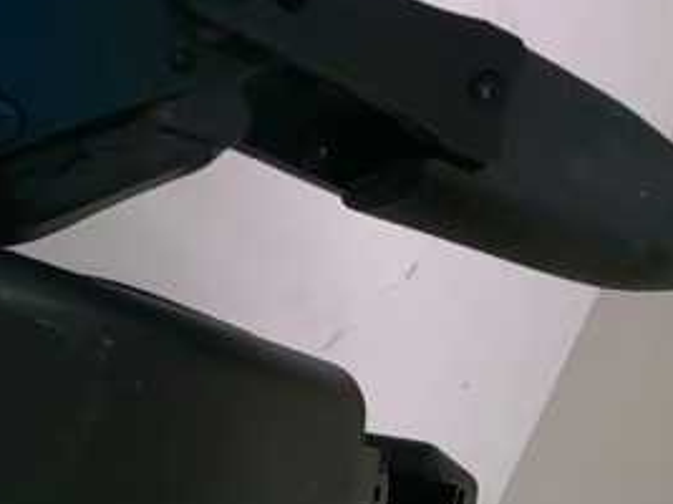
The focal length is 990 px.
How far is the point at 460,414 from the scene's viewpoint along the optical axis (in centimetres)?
45.9

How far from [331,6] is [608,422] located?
0.487 m

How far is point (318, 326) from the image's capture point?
1.181 feet

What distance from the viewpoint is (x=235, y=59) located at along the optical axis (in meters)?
0.082

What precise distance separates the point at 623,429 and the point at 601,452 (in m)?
0.017

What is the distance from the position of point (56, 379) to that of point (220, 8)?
0.032 m

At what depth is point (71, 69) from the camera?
0.247 ft

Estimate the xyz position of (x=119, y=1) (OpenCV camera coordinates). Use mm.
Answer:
(-17, -20, 77)

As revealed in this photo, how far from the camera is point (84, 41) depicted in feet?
0.249

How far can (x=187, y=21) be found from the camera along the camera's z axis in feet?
0.260

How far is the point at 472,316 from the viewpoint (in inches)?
17.47

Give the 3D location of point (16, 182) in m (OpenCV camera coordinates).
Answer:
(-0.025, -0.005, 0.077)

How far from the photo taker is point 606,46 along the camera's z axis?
1.513ft

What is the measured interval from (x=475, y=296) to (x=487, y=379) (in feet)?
0.160

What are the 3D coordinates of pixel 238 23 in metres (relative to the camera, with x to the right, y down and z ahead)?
(-0.008, -0.019, 0.079)

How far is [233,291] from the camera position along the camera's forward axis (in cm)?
32.2
